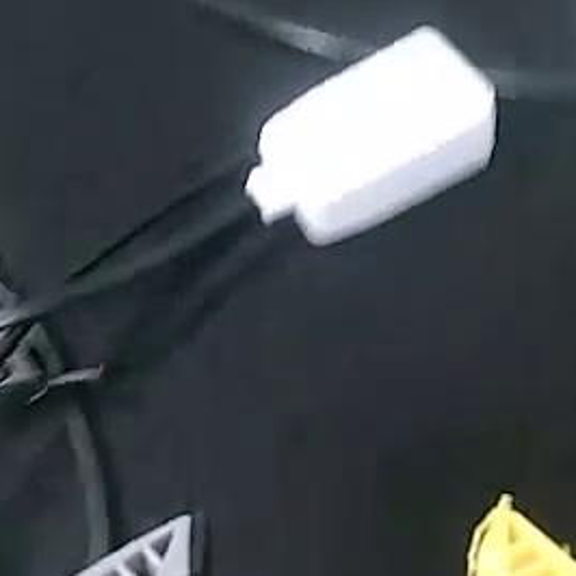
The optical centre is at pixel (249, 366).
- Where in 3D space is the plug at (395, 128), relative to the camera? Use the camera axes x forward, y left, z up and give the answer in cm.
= (22.5, -3.3, 5.4)
